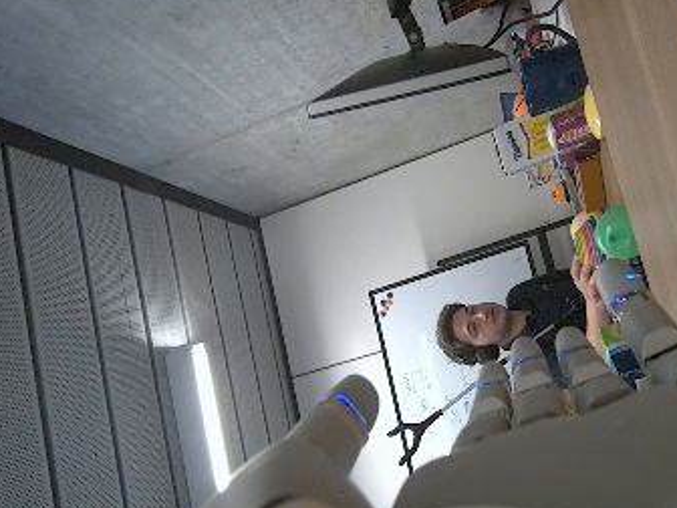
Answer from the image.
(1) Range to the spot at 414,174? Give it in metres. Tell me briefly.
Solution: About 2.48m.
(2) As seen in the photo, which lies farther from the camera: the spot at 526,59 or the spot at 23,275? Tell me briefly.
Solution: The spot at 23,275.
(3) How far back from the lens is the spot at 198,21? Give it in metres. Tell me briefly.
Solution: Its depth is about 1.47m.
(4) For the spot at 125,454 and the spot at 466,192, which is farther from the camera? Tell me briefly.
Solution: The spot at 466,192, by depth.
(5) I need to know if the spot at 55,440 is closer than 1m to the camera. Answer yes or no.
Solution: no
